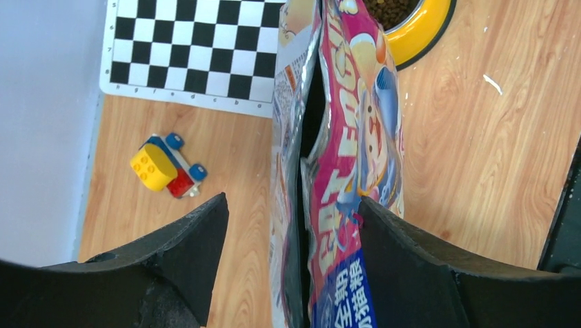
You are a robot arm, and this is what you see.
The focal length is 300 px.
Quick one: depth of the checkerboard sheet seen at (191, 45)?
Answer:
Approximately 47.8 centimeters
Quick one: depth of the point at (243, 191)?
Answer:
Approximately 47.0 centimeters
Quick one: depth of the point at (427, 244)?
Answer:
Approximately 8.7 centimeters
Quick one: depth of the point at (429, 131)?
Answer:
Approximately 40.1 centimeters
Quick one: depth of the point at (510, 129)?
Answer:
Approximately 37.7 centimeters
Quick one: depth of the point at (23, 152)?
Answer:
Approximately 44.9 centimeters
